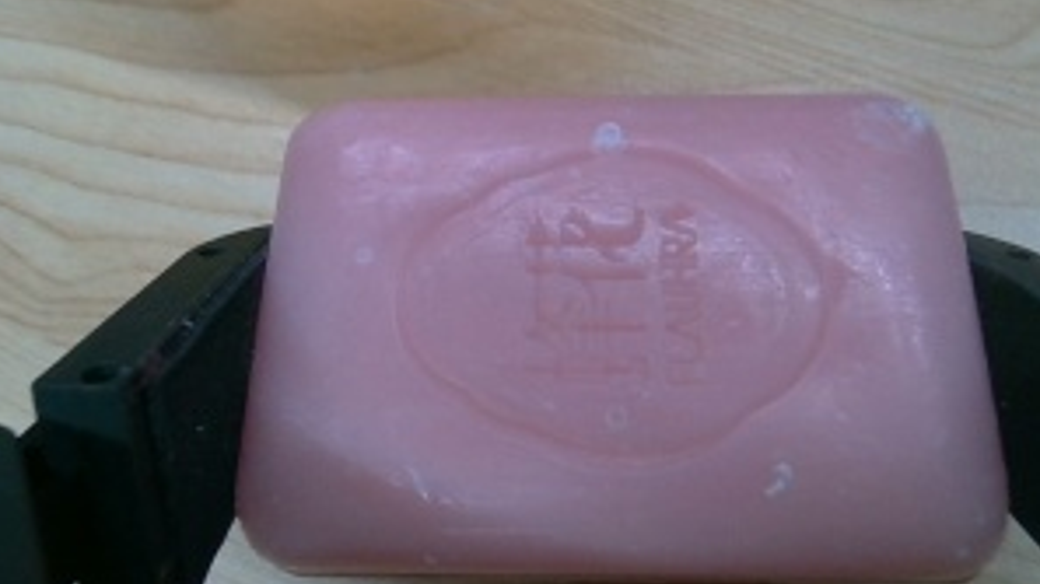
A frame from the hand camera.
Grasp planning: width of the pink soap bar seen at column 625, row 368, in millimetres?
About 49 millimetres across.
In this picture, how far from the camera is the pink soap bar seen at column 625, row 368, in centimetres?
That's 7.4 centimetres.
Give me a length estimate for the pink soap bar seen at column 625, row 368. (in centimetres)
It's 7.3 centimetres long.
